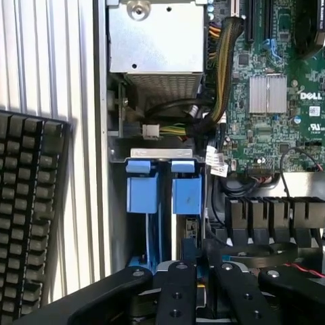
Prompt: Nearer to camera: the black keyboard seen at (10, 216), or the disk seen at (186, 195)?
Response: the disk

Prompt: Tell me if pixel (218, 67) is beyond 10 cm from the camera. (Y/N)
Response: Y

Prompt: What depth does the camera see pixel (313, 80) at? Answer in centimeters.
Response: 31.1 cm

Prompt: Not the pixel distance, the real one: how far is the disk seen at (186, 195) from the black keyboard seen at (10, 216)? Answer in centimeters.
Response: 26.0 cm

